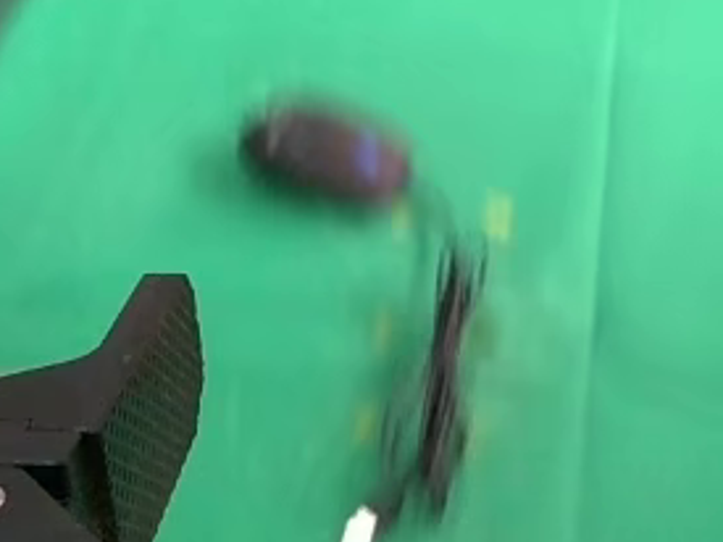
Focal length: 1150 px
What's the camera's distance to the blurred mouse near 324,151?
Options: 63 cm | 39 cm
63 cm
does the camera sit more than 60 cm from pixel 182,11
Options: No | Yes
Yes
Find the distance between pixel 663,222 and the camera.
Options: 130 cm | 89 cm | 60 cm | 190 cm
60 cm
Determine the distance from the blurred mouse near 324,151 to pixel 690,177.
Options: 20 cm | 30 cm | 14 cm | 45 cm
20 cm
Taking pixel 345,461 as the closer one, how much farther is pixel 214,69?
Options: 8 cm | 35 cm | 17 cm | 4 cm
17 cm
How far is pixel 135,14 from me, looking through this camera?
Options: 121 cm | 194 cm | 311 cm | 75 cm
75 cm
what is distance of pixel 690,177 to the camera
Options: 62 cm | 121 cm
62 cm
